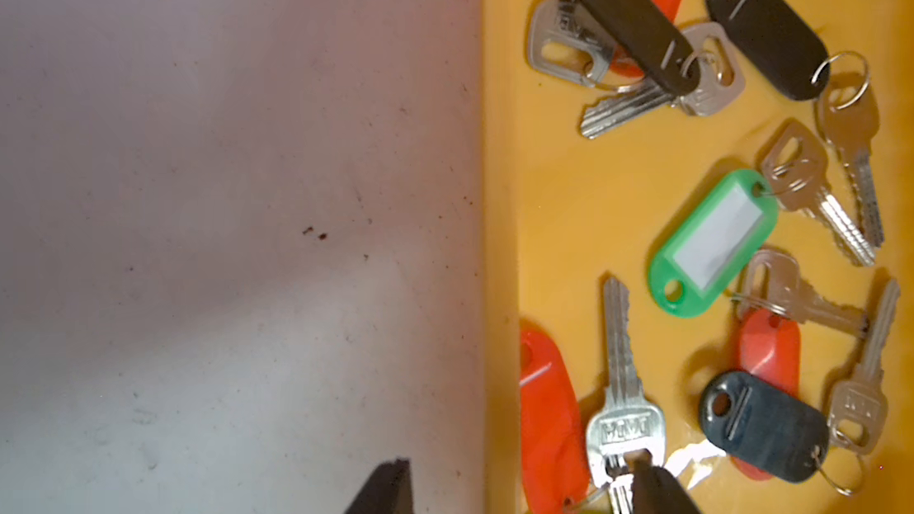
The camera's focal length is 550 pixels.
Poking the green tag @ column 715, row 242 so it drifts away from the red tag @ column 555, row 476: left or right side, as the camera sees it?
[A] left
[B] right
[A]
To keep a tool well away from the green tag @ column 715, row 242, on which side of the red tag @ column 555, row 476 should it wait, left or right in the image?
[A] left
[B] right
[A]
